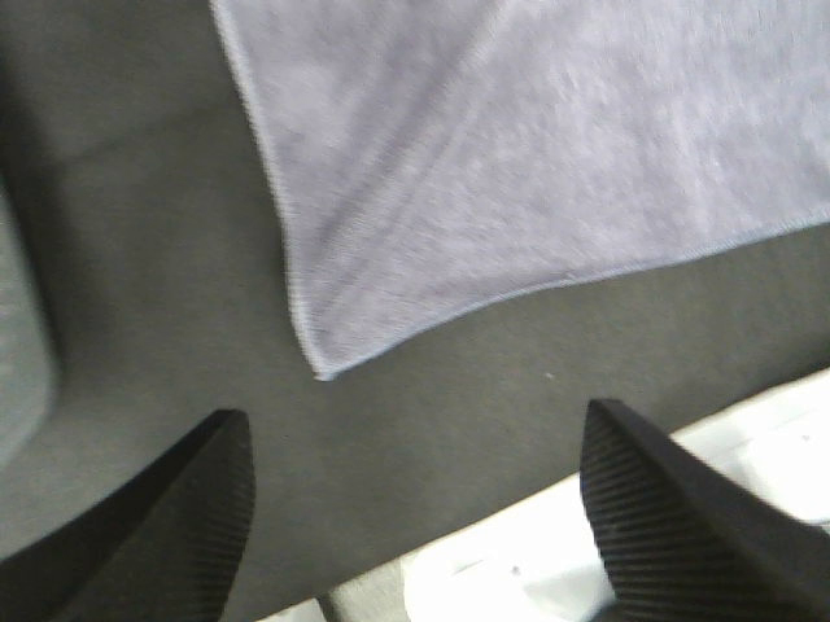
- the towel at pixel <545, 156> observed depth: 0.315 m
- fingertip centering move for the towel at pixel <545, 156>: Right by 0.068 m; up by 0.019 m
